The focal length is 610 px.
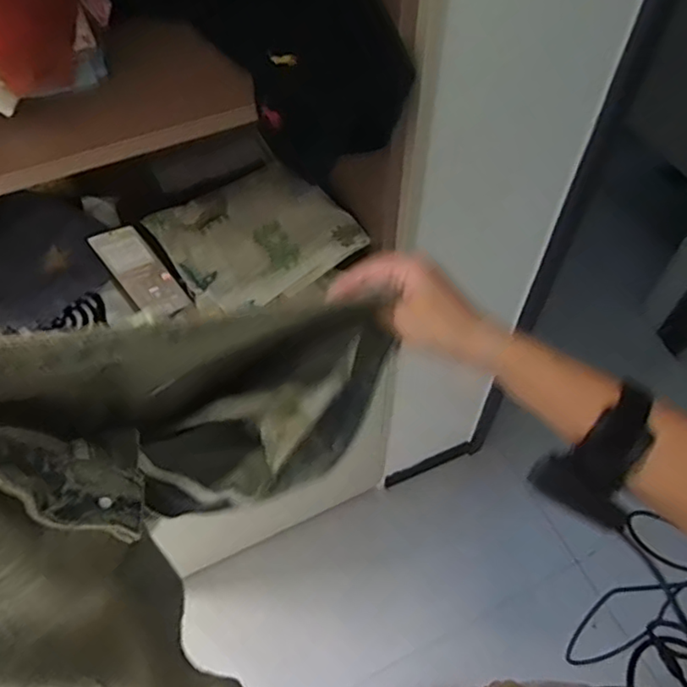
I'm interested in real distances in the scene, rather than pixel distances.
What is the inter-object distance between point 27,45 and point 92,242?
14.48 inches

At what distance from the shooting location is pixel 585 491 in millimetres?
449

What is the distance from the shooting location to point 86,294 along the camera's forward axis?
0.820 metres

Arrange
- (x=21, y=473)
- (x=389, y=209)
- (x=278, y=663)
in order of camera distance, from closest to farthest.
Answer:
1. (x=21, y=473)
2. (x=389, y=209)
3. (x=278, y=663)

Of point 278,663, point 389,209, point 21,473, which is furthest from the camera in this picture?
point 278,663

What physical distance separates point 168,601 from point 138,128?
1.560 feet

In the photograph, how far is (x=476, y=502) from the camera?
168.8 cm

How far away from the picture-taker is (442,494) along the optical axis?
5.550 ft

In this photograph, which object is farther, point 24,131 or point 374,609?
point 374,609

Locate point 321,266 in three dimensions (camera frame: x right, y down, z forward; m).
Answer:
(-0.031, -0.107, 0.848)

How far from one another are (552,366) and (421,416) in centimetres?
120.4

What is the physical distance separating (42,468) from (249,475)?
183 millimetres

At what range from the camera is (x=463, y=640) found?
5.314 feet

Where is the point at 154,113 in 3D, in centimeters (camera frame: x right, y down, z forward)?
(-19.3, -23.4, 62.3)

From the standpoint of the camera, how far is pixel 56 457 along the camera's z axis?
334 mm

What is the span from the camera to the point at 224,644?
4.765 ft

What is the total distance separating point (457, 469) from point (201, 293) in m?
1.058

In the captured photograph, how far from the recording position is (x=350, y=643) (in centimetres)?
158.9

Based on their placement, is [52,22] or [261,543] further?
[261,543]

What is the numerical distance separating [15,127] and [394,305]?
0.436 meters

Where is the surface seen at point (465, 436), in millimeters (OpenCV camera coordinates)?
(329, 252, 1646)

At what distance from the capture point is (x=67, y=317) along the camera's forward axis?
0.798 m

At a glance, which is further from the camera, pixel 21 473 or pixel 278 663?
pixel 278 663
